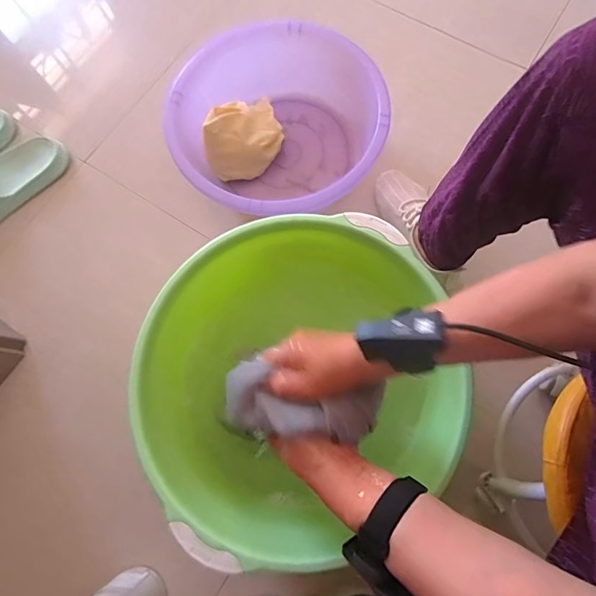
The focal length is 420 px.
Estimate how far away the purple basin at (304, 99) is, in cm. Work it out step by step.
Endpoints: (162, 120), (391, 120)
Real size ≈ 37.2 cm
Size in the image = 391 − 162 = 229 px
Depth = focal length × real size ÷ size in the image = 420 × 37.2 ÷ 229 = 68.2 cm
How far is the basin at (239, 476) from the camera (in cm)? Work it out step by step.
Endpoints: (298, 215), (298, 572)
Real size ≈ 45.6 cm
Size in the image = 572 − 215 = 357 px
Depth = focal length × real size ÷ size in the image = 420 × 45.6 ÷ 357 = 53.6 cm
